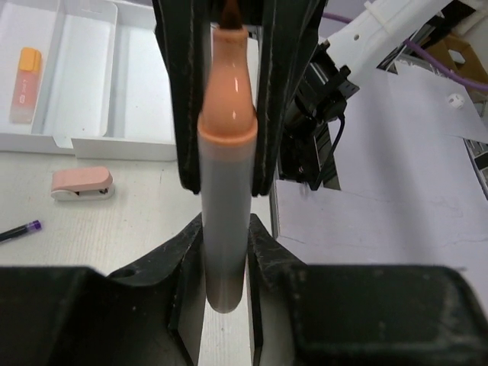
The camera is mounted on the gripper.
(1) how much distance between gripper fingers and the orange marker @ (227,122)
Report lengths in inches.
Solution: I'd put it at 3.5 in.
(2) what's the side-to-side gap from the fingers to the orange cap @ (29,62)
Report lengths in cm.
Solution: From here, 27.4 cm to the left.
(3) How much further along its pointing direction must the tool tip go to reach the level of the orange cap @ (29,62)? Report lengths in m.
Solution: Roughly 0.291 m ahead of the tips.
